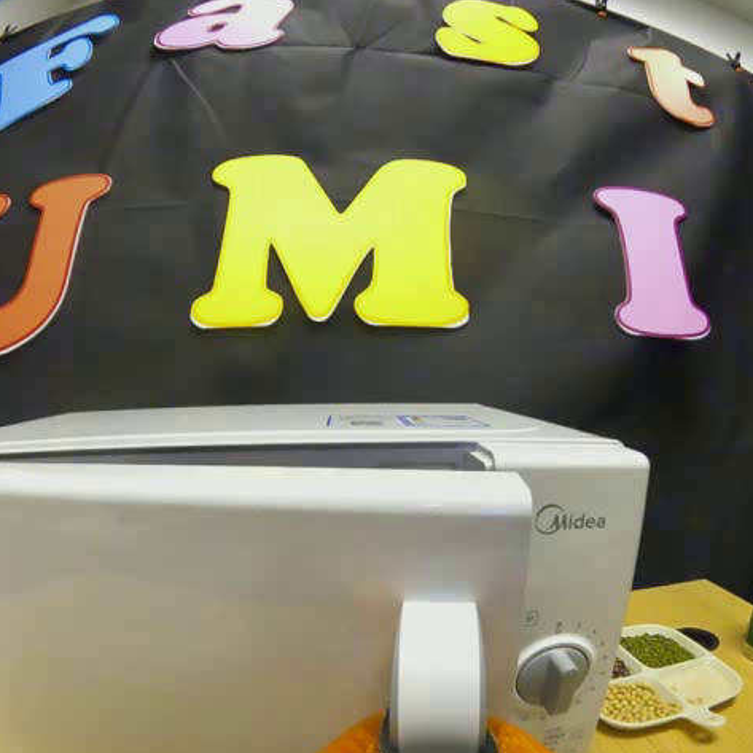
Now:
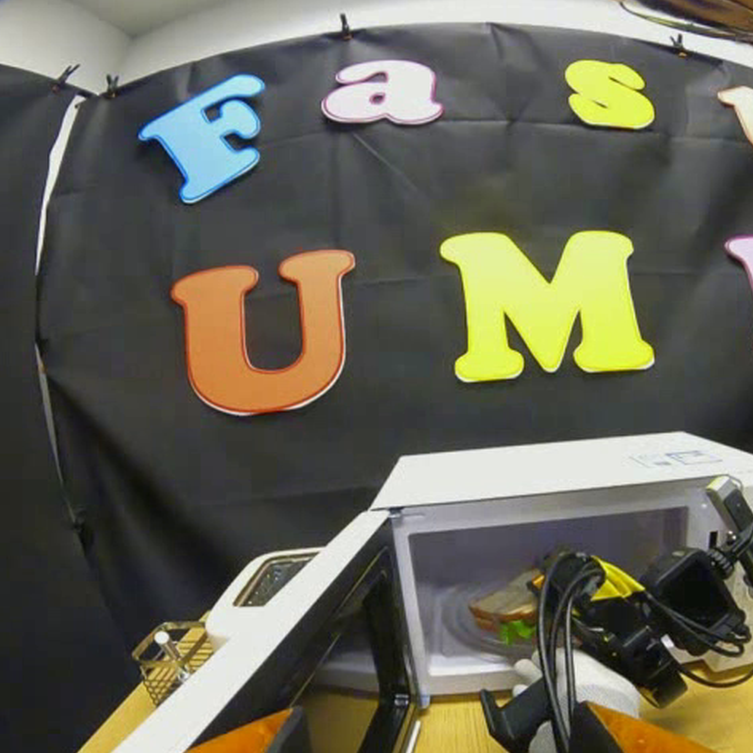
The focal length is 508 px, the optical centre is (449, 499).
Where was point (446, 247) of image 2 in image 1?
[222, 169]
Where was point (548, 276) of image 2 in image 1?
[342, 205]
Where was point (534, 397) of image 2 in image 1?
[294, 353]
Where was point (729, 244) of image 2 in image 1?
[600, 193]
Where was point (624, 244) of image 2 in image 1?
[455, 178]
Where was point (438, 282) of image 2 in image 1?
[200, 208]
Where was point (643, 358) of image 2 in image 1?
[453, 315]
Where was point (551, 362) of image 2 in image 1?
[322, 309]
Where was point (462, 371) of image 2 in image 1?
[200, 314]
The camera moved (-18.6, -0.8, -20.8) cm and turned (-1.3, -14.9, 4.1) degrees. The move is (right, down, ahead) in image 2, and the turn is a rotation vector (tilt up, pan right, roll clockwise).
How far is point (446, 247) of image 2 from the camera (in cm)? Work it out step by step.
Same point in image 1: (222, 169)
Lens distortion: too large to triangulate
Estimated depth ≈ 71.8 cm
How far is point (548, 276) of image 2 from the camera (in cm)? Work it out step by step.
Same point in image 1: (342, 205)
Lens distortion: too large to triangulate
Estimated depth ≈ 74.3 cm
